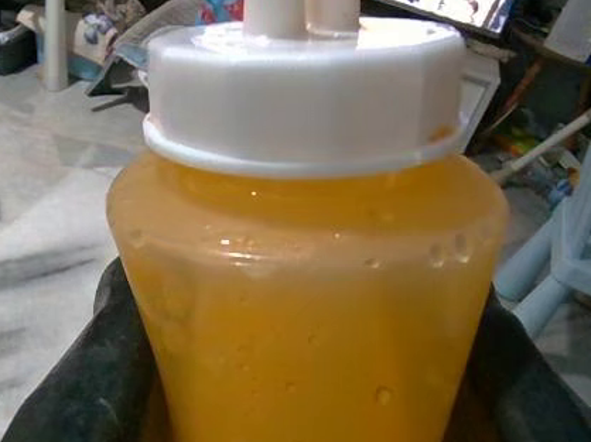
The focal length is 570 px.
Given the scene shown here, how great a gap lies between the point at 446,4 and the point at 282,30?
1.899 m

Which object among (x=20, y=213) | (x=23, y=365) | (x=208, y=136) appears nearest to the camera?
(x=208, y=136)

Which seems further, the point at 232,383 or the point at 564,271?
the point at 564,271

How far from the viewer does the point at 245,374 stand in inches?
2.40

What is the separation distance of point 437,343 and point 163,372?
0.102ft

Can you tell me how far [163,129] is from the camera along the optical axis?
6.3 centimetres

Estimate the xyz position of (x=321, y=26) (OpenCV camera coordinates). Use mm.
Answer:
(3, -21, 64)

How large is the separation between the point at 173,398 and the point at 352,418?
2.1 centimetres

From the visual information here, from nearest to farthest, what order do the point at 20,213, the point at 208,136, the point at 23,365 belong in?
the point at 208,136
the point at 23,365
the point at 20,213

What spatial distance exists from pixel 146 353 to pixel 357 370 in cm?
2.4

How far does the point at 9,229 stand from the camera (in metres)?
1.134

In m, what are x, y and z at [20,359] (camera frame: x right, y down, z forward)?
(-0.457, 0.230, 0.903)

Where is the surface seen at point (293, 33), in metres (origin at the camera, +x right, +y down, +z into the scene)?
(0.000, -0.020, 0.062)

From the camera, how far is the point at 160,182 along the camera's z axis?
0.064 meters

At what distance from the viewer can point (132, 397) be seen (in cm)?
5.9

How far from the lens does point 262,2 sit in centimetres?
6.2

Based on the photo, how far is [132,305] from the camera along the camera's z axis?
0.070 m

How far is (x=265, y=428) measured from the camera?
0.211ft

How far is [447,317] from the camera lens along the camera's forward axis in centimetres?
6.2

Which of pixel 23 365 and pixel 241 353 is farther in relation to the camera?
pixel 23 365

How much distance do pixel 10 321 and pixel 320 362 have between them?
1.041m

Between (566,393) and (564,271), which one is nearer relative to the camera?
(566,393)
